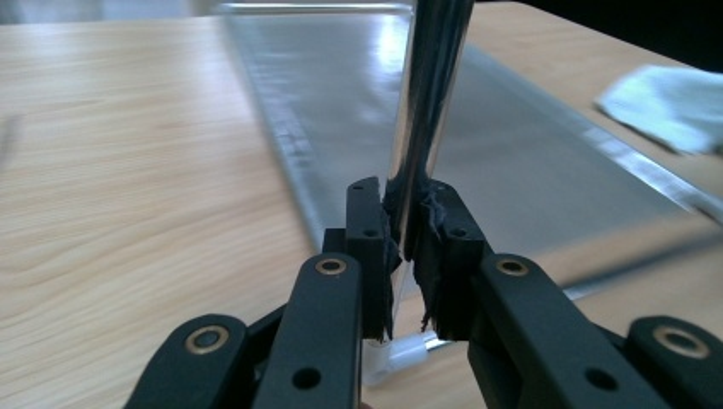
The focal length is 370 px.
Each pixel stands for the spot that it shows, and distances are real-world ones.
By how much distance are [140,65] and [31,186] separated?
171 millimetres

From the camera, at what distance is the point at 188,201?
0.207 m

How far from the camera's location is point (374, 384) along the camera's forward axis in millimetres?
134

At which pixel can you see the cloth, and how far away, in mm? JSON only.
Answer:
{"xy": [672, 103], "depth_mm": 360}

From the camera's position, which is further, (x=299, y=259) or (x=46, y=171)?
(x=46, y=171)

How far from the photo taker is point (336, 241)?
9.1cm

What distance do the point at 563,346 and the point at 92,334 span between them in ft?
0.547

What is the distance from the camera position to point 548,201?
23.9 centimetres

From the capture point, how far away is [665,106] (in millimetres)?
355

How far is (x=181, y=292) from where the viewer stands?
0.164 metres

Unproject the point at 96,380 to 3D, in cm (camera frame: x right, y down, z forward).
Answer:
(-9.5, 6.4, 13.3)

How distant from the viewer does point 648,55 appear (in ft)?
1.658

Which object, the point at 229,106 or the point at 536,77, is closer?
the point at 229,106

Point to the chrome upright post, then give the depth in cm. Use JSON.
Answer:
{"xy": [430, 84], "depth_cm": 7.6}

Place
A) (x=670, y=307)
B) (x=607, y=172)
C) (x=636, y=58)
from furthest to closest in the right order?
(x=636, y=58), (x=607, y=172), (x=670, y=307)

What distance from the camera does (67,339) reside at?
0.143 metres

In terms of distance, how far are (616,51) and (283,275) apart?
0.559m

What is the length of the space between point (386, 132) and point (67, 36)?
0.331 meters

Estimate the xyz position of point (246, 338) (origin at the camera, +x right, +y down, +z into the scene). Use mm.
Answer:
(-18, 22, 60)
